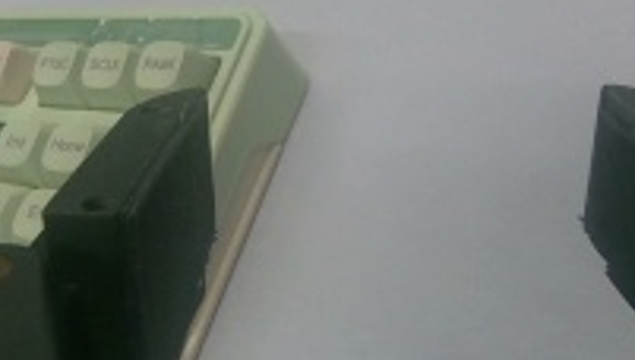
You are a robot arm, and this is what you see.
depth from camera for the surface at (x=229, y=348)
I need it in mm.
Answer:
180
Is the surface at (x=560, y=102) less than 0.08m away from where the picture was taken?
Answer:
No
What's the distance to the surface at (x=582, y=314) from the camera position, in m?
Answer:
0.15
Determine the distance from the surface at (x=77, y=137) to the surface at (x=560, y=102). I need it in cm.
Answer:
13
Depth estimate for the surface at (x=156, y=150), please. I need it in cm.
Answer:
9
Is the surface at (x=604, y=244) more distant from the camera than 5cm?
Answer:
Yes
